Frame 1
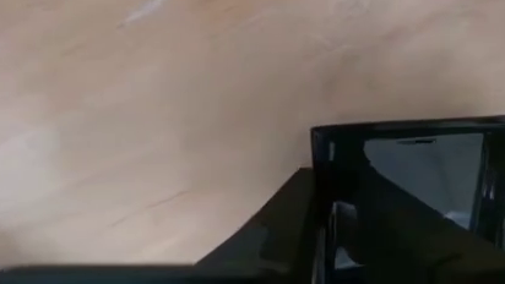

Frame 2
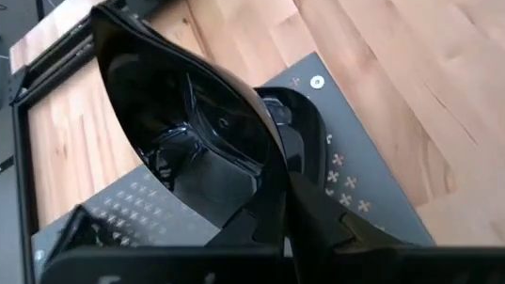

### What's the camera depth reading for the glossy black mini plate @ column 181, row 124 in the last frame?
0.141 m

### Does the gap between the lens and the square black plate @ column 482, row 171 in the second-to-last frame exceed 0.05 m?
yep

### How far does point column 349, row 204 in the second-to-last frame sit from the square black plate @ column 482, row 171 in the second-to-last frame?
0.037 m

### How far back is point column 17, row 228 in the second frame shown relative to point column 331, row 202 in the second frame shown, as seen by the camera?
0.432 m

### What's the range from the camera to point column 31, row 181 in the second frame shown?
0.537 m

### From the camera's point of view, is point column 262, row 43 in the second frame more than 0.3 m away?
yep

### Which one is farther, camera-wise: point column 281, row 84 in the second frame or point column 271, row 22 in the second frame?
point column 271, row 22 in the second frame

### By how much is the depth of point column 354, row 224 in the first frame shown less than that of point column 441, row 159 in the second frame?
0.192 m

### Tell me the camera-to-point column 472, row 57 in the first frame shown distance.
0.098 m

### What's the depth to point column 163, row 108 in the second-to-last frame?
0.100 m

